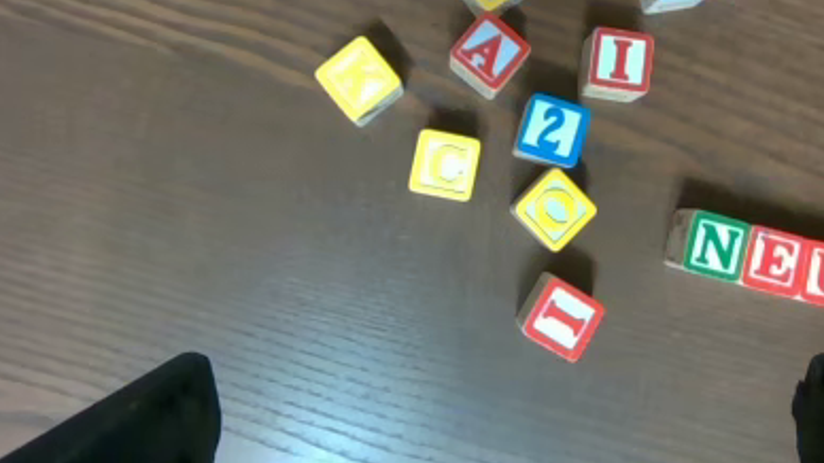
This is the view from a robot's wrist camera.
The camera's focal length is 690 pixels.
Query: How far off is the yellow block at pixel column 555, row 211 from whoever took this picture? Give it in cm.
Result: Estimated at 32.9 cm.
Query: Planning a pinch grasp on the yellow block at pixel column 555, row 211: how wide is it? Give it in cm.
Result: Just about 3.0 cm.
